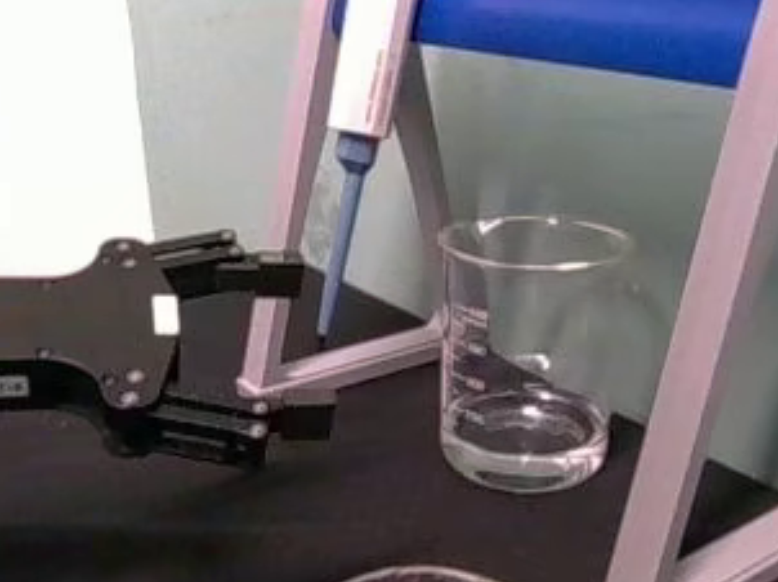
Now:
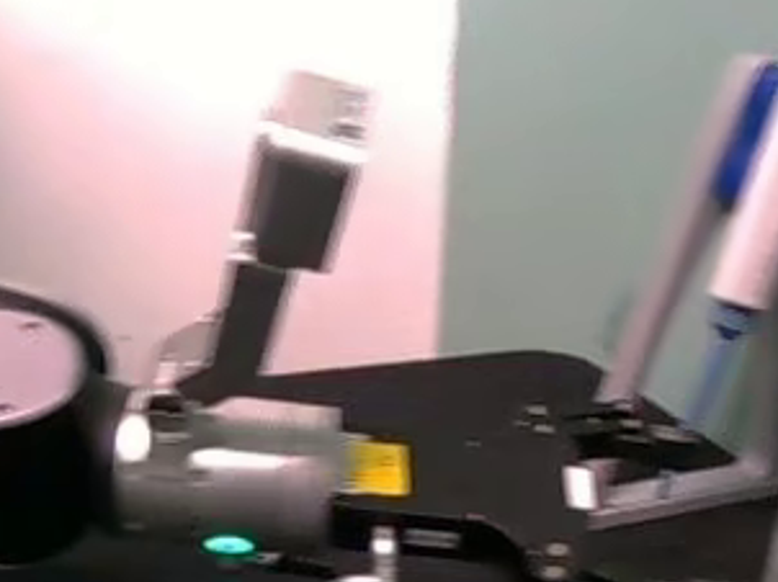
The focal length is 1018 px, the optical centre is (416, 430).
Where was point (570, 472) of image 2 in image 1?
[159, 301]
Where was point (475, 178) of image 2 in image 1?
[157, 86]
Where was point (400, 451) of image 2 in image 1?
out of view
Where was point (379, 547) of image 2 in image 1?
out of view
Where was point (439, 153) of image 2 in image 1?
[117, 64]
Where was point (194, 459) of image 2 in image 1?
out of view
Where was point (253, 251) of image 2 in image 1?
out of view
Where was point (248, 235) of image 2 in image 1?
out of view
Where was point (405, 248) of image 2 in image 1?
[99, 171]
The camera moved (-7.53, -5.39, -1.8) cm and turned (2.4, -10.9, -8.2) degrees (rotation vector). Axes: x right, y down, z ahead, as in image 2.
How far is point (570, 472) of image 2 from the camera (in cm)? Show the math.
Match in image 1: (159, 301)
Lens distortion: small
Without the rotation = (159, 301) rotated by (-2.4, 10.9, 8.2) degrees = (375, 326)
Shift in x = 375 − 570 = -195 px
Pixels from centre = 375 − 416 = -41 px
Depth = (focal length × move right − pixels from centre × move ahead) ÷ shift = (1018 × (-7.53) − (-41) × (-1.8)) ÷ (-195) = (-7665.54 − 73.8) ÷ (-195) = -7739.34 ÷ (-195) = 39.7 cm
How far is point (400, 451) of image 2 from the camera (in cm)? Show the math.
Match in image 1: out of view, so can't triangulate
Depth ≈ 38.4 cm
